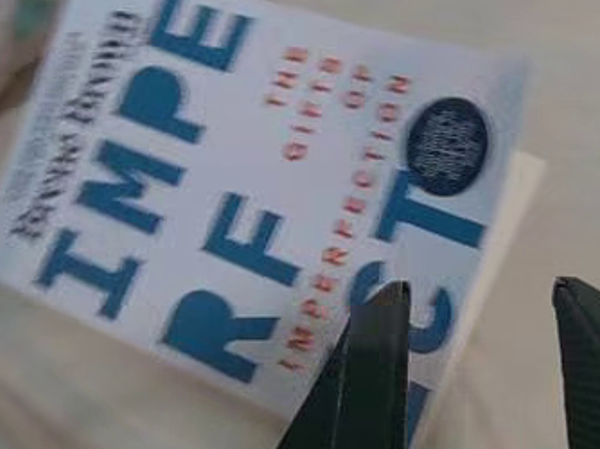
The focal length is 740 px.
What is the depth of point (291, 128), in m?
0.263
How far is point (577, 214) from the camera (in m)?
0.298
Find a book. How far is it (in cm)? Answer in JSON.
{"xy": [234, 160], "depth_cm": 26.6}
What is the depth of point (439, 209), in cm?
23.8
